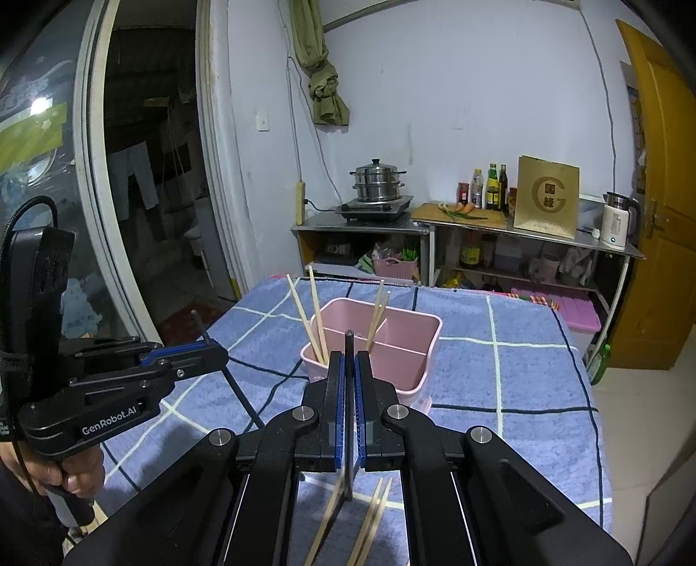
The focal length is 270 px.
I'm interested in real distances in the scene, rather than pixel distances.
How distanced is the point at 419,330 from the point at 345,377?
22.1cm

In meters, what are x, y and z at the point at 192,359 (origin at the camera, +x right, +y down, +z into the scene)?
(-0.096, 0.042, 0.143)

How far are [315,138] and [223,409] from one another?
1.555 m

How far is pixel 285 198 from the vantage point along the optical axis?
1.329 m

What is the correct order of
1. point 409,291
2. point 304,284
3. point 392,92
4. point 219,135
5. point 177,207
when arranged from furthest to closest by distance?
1. point 177,207
2. point 392,92
3. point 219,135
4. point 304,284
5. point 409,291

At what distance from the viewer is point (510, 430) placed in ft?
0.879

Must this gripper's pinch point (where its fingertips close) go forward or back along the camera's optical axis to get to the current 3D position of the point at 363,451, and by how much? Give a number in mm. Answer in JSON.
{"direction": "back", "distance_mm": 64}

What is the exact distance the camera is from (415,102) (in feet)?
4.048

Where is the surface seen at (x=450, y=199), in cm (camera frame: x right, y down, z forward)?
(61.1, -54.6, 142.6)

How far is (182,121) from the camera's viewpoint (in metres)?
2.035

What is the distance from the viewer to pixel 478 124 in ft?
3.720

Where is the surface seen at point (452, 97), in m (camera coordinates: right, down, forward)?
(0.594, -1.096, 1.121)

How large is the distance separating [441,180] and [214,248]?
1620mm

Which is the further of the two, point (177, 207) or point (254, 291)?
point (177, 207)

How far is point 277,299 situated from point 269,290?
61 mm

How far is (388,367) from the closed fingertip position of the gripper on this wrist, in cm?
18.3

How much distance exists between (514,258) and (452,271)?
15.19 inches

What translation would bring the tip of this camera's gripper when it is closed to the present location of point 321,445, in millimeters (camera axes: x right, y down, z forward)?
(-8, 7, -62)

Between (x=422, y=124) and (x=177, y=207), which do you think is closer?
(x=422, y=124)

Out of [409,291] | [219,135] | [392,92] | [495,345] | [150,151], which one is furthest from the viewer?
[150,151]

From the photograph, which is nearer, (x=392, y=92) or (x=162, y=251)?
(x=392, y=92)

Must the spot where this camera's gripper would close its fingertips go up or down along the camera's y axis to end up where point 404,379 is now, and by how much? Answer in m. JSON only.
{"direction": "down", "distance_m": 0.065}

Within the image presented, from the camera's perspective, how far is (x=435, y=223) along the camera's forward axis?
1.090 metres

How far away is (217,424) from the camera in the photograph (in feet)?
1.092

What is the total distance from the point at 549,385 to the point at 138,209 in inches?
132.79

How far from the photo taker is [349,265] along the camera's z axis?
1492 millimetres

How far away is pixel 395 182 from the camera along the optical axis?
1287 millimetres
